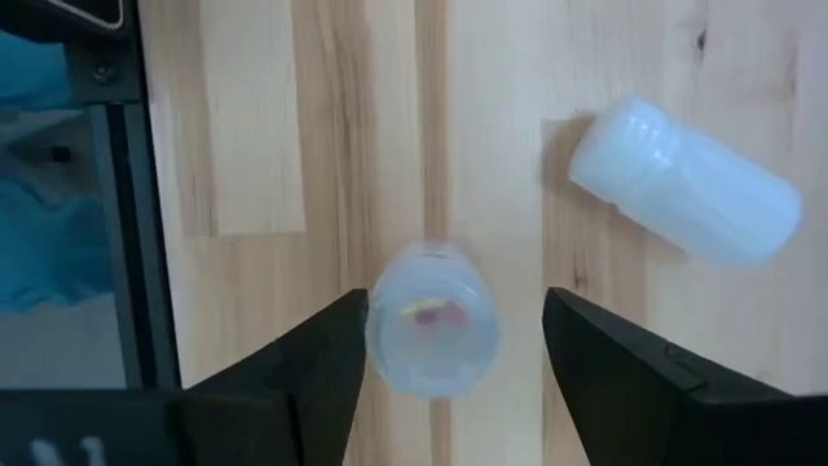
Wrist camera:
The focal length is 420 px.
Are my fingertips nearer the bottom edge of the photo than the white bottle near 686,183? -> yes
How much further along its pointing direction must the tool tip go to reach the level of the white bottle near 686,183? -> 2.5 centimetres
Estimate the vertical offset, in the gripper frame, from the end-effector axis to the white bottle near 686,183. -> 2.7 centimetres up
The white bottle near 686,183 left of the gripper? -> no
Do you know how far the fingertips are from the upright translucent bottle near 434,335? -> 1.3 centimetres
